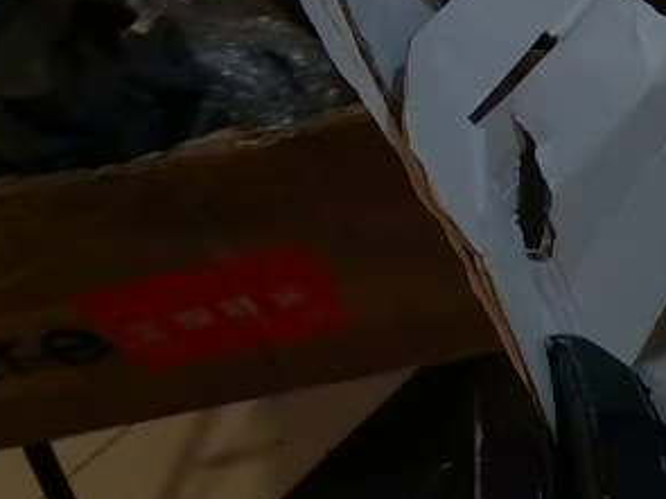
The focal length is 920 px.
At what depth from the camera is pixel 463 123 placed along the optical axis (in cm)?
11.8

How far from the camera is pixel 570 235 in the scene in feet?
0.434

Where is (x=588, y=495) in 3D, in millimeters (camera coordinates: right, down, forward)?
(21, 20, 75)

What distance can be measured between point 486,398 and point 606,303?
57mm

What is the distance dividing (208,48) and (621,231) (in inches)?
11.36

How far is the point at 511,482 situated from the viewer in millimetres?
80

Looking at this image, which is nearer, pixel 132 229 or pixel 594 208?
pixel 594 208

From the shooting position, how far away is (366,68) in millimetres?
120

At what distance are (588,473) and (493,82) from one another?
0.205 ft

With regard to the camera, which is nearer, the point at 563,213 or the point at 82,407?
the point at 563,213

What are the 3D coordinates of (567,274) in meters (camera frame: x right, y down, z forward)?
(0.034, 0.004, 0.130)

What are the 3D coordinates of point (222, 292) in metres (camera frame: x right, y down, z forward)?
(-0.044, 0.018, 0.391)

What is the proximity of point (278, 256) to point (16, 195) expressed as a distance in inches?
3.82

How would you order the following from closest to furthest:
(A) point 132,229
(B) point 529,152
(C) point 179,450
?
(B) point 529,152 < (A) point 132,229 < (C) point 179,450

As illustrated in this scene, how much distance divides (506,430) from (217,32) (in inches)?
13.94

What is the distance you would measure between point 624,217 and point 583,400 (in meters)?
0.066

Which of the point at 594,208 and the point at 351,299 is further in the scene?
the point at 351,299

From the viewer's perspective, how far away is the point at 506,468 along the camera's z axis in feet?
0.268

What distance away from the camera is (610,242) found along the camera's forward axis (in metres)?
0.140

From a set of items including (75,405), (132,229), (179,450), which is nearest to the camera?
(132,229)

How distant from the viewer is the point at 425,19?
0.128m

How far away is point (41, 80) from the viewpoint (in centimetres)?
38.0

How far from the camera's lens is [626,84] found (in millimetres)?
145
